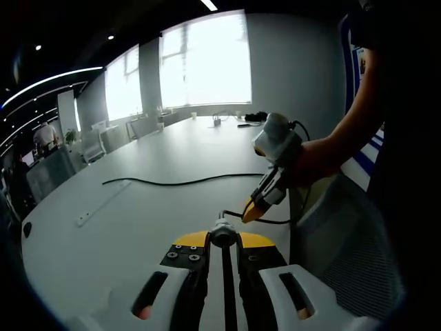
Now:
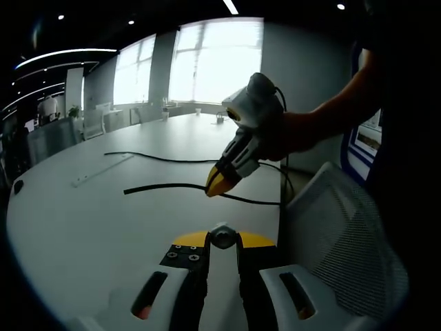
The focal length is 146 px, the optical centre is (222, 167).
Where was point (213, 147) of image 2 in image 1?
[214, 159]
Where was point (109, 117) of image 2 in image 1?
[107, 134]
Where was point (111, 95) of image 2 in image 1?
[105, 112]
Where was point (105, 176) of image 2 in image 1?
[107, 211]
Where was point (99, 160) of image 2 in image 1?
[99, 191]
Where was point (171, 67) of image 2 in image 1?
[159, 74]
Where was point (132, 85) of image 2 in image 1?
[124, 99]
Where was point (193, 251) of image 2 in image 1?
on the gripper
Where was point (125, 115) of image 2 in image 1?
[122, 130]
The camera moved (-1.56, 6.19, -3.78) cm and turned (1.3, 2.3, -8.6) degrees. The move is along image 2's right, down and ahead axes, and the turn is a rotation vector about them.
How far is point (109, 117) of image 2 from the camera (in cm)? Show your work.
In image 1: (107, 134)
Lens distortion: too large to triangulate
Depth by eye ≈ 249.4 cm
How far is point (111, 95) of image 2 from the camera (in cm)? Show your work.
In image 1: (105, 112)
Lens distortion: too large to triangulate
Depth by eye ≈ 334.8 cm
